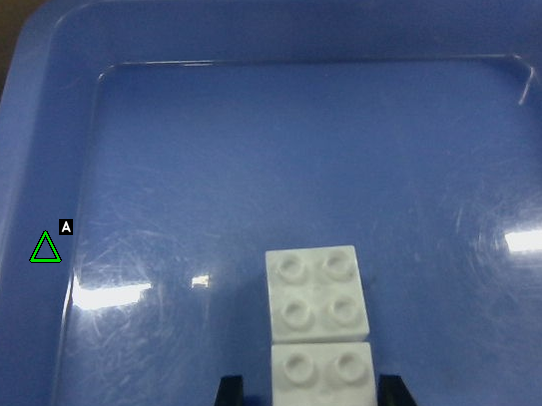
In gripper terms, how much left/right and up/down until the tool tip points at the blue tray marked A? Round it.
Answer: Left 10 cm, up 5 cm
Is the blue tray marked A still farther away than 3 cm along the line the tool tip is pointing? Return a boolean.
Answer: False
